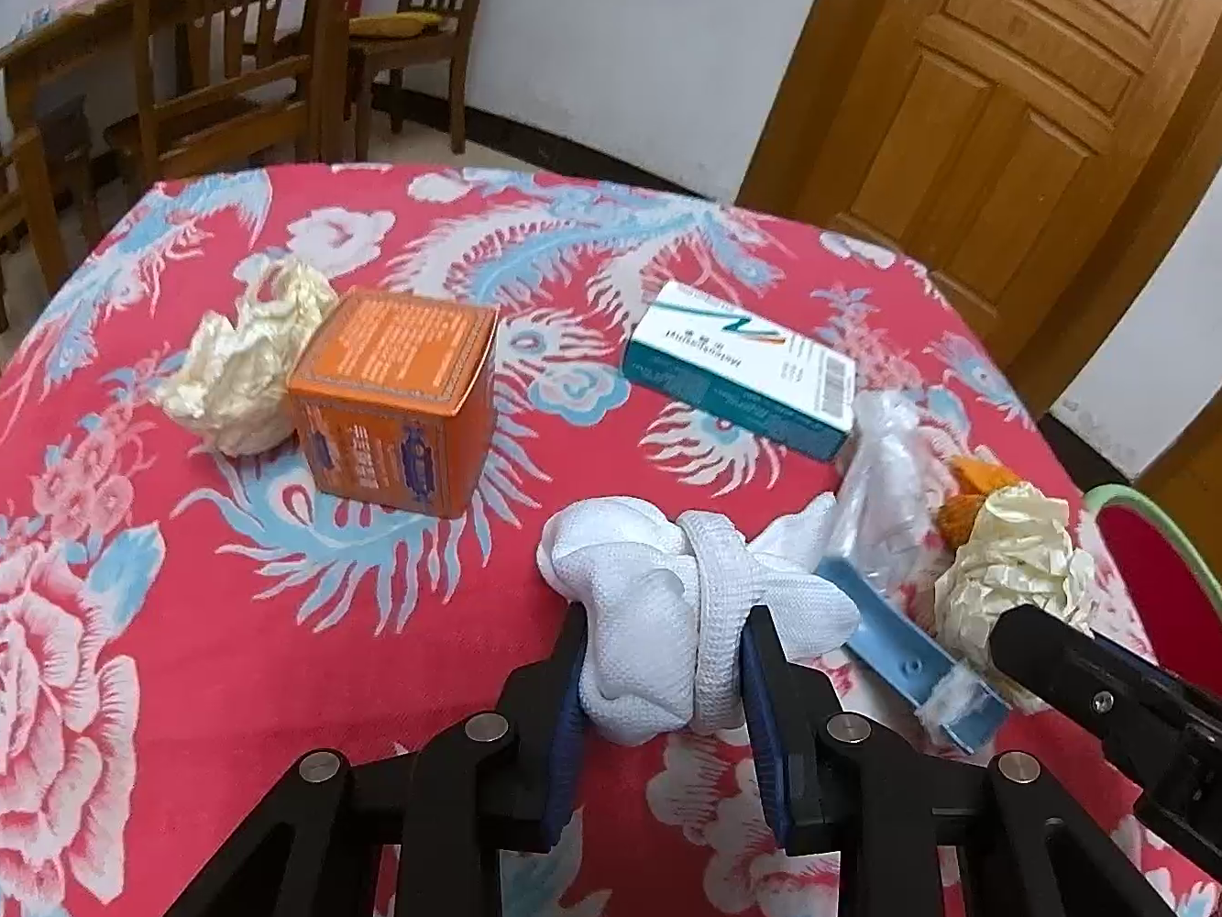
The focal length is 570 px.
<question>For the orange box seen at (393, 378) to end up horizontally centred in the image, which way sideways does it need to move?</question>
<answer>Right</answer>
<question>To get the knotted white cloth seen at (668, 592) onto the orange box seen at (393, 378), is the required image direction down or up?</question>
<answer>Up</answer>
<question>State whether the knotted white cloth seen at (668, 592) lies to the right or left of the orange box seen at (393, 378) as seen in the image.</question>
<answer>Right</answer>
